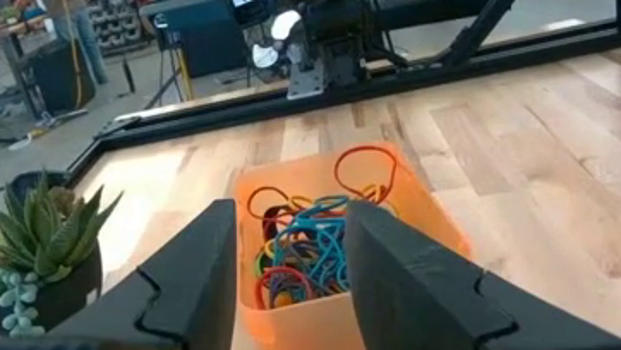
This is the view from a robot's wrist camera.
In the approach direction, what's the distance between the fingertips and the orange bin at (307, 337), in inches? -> approximately 4.0 inches
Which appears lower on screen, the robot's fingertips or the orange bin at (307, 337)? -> the orange bin at (307, 337)
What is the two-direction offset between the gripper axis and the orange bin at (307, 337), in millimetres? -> right by 19 millimetres; down by 116 millimetres
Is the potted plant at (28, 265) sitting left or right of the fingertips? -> left
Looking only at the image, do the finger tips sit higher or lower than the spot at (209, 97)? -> lower
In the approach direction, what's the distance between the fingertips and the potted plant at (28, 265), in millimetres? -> approximately 196 millimetres
